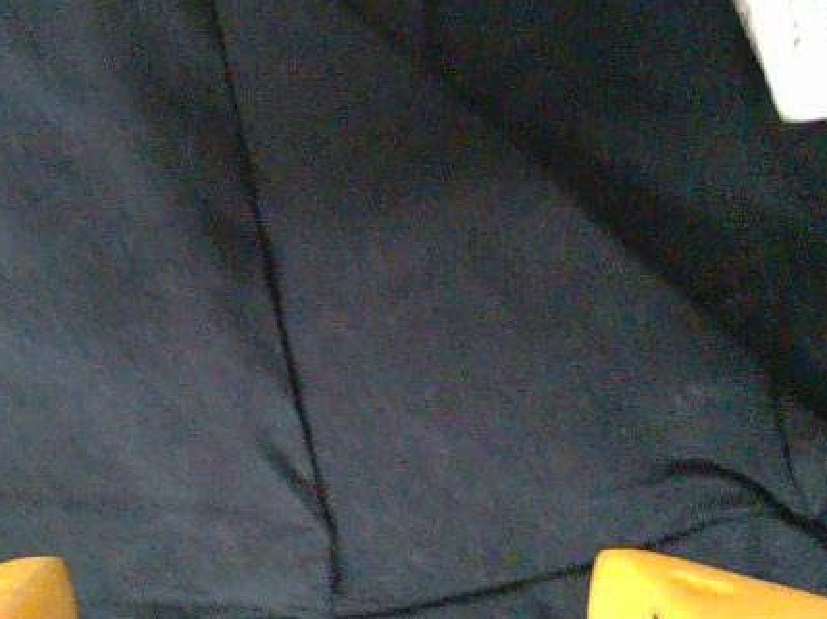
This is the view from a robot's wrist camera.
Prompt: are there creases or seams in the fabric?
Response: yes, several

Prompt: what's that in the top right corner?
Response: part of a white object, cut off by the edge

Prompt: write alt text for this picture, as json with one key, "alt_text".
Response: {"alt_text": "close view of dark, creased fabric with yellow-orange gripper tips at the bottom and part of a white object in the top right corner"}

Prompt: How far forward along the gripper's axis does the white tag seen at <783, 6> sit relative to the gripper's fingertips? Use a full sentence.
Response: The along-axis distance from the fingertips to the white tag seen at <783, 6> works out to 4.7 centimetres.

